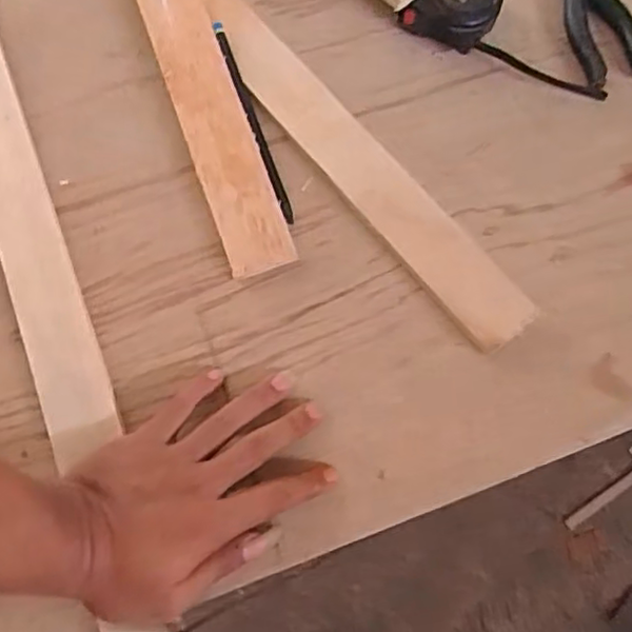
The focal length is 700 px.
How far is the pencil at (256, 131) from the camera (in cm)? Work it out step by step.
Edge pixels: (215, 21), (293, 224)
True span across the view ≈ 16.1 cm
Span in pixels = √((293 - 215)² + (224 - 21)²) = 217 px
Distance from the camera = focal length × true span / span in pixels = 700 × 16.1 / 217 = 51.9 cm
